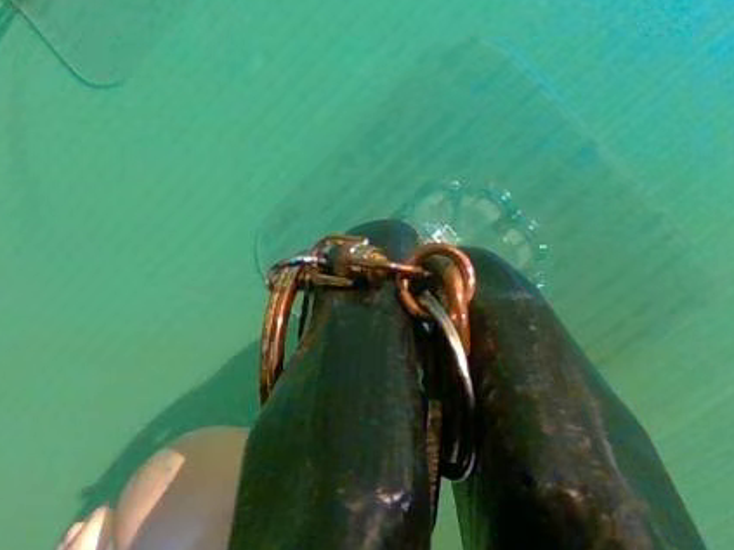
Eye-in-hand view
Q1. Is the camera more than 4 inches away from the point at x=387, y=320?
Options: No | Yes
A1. No

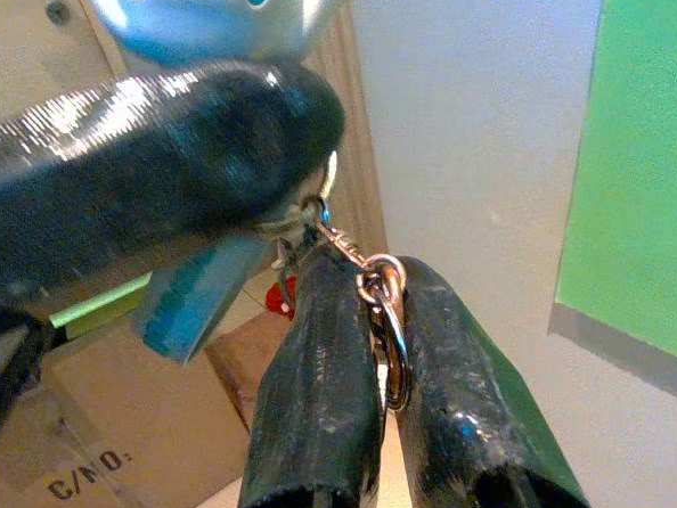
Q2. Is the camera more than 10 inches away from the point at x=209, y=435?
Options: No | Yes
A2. Yes

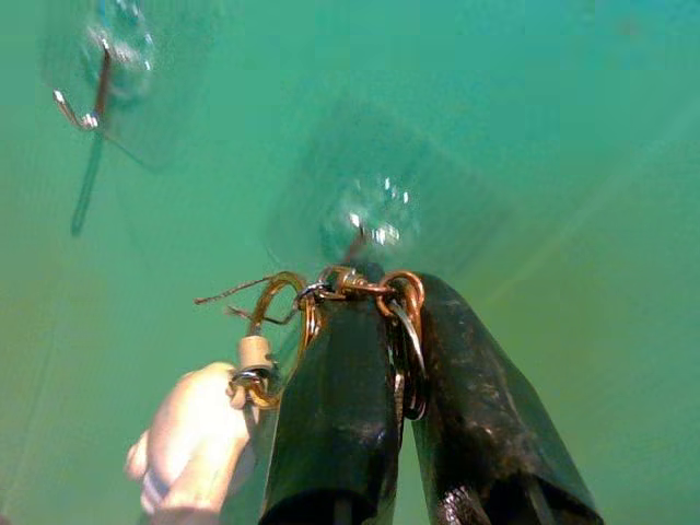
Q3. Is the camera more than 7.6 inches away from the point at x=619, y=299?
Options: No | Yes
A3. No

